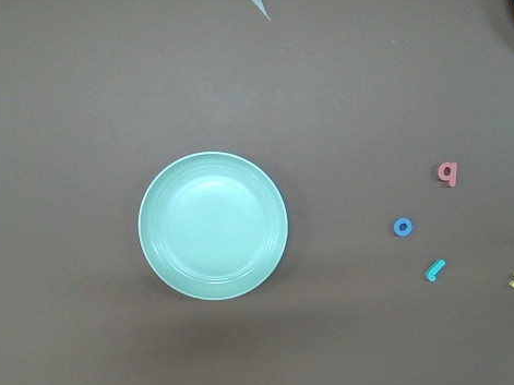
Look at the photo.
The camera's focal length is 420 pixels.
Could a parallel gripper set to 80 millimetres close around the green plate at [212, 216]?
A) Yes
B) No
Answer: B
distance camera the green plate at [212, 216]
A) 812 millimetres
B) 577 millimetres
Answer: B
